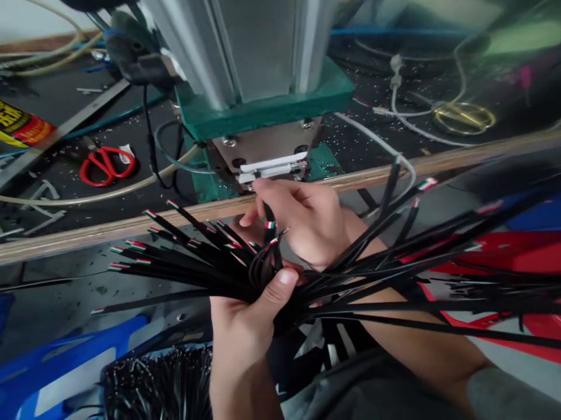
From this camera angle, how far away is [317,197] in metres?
0.150

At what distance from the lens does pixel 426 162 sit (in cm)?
23.3

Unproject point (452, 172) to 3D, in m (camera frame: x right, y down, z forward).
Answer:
(0.374, -0.109, 0.425)

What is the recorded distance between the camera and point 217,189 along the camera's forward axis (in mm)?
216

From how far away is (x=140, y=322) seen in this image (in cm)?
78.5

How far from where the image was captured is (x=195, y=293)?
125 millimetres

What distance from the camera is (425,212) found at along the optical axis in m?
1.062

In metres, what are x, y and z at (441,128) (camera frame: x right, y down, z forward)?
(0.232, -0.157, 0.280)

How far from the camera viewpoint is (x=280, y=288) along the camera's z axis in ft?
0.480

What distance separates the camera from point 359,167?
25.3 cm

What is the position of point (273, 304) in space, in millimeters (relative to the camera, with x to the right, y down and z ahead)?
(-6, 96, 141)

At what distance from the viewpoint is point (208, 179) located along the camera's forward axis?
0.221 m
